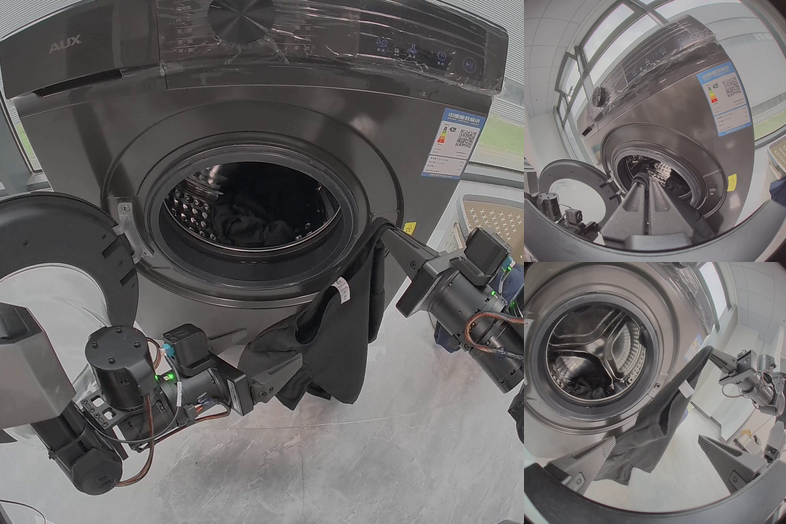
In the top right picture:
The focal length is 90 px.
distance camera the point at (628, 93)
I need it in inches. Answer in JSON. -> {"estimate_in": 6.7}
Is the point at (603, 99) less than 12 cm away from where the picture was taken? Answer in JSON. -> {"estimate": false}
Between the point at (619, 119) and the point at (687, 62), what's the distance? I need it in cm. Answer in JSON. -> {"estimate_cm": 18.8}
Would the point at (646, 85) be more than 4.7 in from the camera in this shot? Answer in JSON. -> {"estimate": true}
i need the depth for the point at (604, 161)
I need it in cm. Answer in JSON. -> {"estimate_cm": 33.6}
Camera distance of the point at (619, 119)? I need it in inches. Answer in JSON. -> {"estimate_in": 8.2}
